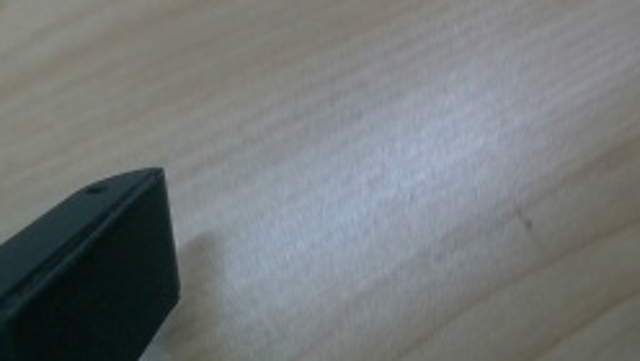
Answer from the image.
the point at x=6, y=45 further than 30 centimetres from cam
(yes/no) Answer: no
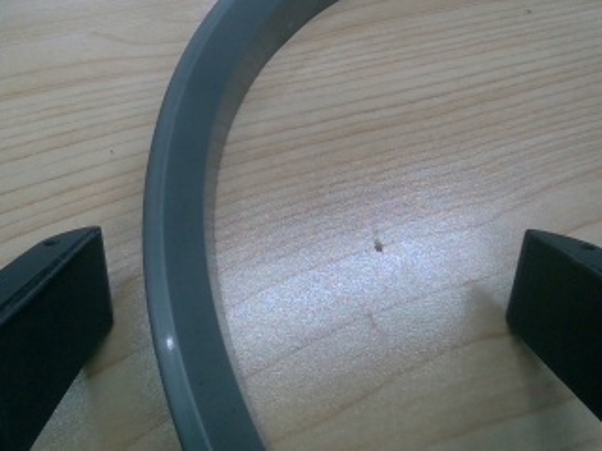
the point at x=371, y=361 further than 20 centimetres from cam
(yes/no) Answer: no
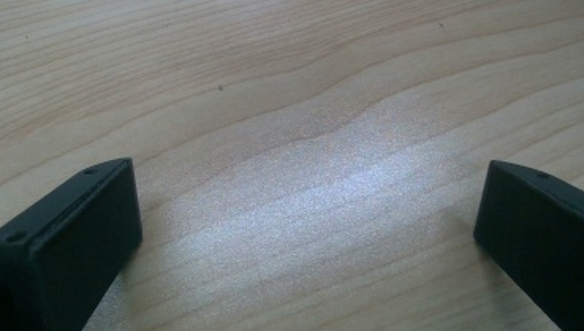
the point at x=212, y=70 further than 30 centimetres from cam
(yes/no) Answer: no
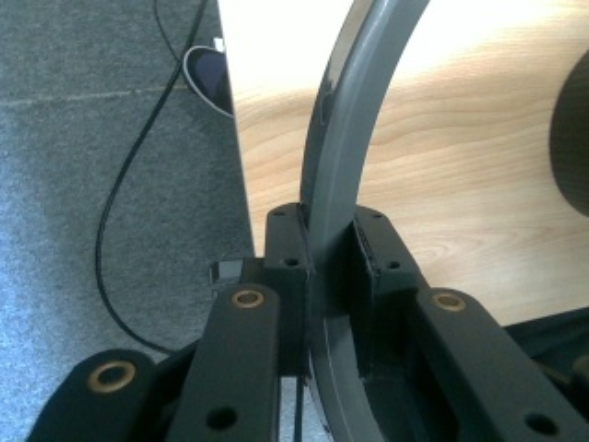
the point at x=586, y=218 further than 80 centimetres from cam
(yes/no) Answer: no
